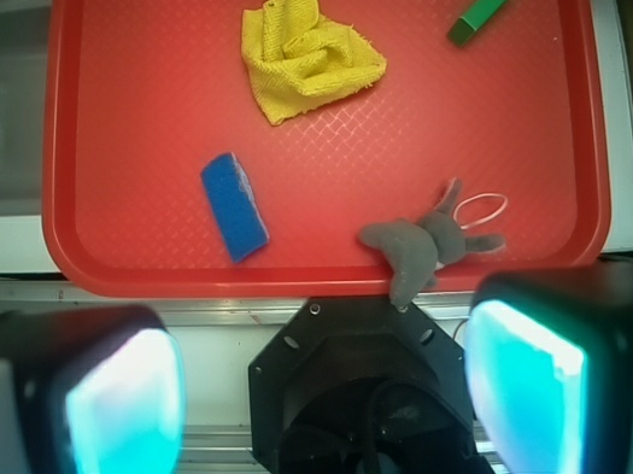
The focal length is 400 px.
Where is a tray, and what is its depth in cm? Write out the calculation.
Location: (142, 76)
Endpoints: (47, 97), (598, 92)
Size in the image = sqrt((598 - 47)^2 + (97 - 92)^2) = 551 px
True size ≈ 41.1 cm
Distance = focal length * true size / size in the image = 400 * 41.1 / 551 = 29.8 cm
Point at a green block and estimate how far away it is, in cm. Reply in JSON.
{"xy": [487, 5], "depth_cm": 27.8}
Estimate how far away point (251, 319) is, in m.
0.288
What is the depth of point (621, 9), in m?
0.310
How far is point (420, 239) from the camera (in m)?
0.255
